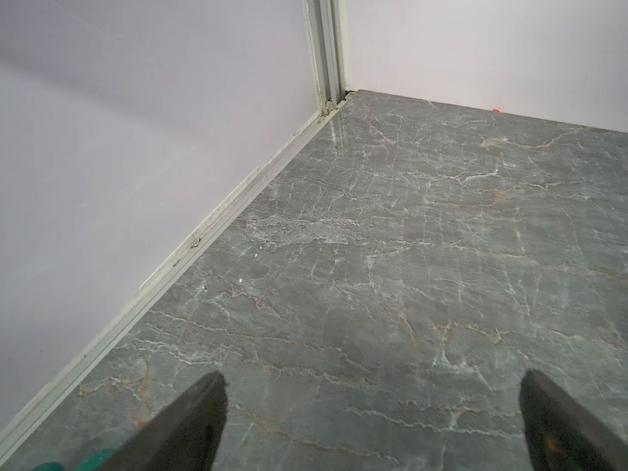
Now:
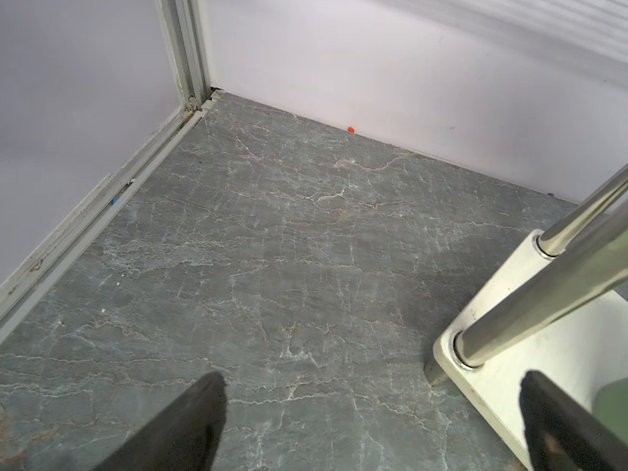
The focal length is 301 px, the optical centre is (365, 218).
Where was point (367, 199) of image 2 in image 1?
[531, 178]
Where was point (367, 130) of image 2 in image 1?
[517, 108]
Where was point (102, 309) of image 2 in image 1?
[240, 279]
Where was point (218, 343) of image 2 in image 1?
[353, 333]
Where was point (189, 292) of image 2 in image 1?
[322, 270]
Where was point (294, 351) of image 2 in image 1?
[452, 359]
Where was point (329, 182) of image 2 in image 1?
[477, 161]
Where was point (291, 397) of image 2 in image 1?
[455, 426]
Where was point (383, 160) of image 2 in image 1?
[546, 136]
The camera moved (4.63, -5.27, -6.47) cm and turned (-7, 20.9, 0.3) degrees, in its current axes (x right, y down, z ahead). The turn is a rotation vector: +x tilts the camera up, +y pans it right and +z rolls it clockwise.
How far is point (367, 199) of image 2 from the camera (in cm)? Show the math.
Match in image 1: (531, 178)
Lens distortion: small
Corrected for the turn = (531, 178) rotated by (7, -20.9, -0.3) degrees = (409, 146)
Disparity in y = 146 - 199 = -53 px
Pixels from centre = 146 - 218 = -72 px
Depth = (focal length * move down - pixels from centre * move ahead) / disparity = (301 * (-5.27) - (-72) * (-6.47)) / (-53) = (-1586.27 - 465.84) / (-53) = -2052.11 / (-53) = 38.7 cm
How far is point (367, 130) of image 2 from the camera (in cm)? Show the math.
Match in image 1: (517, 108)
Lens distortion: small, but non-square pixels can throw off triangulation
Depth ≈ 48.5 cm
